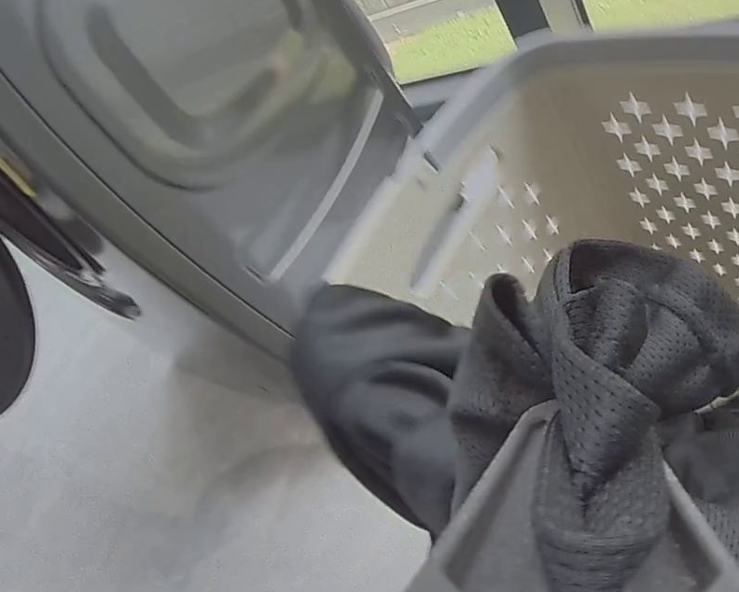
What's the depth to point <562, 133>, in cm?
The depth is 32.0 centimeters.

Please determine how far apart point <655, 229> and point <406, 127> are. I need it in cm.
Around 38.4 centimeters.

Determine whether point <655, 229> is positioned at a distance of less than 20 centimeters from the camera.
No

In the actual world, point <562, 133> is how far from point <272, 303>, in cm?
Close to 32.4 centimeters.

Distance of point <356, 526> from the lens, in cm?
It's 60.6 centimeters away.

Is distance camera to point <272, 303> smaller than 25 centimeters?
No

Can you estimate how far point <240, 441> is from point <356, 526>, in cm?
About 27.1 centimeters, straight-line.

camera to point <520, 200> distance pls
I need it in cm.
The depth is 34.0 centimeters.

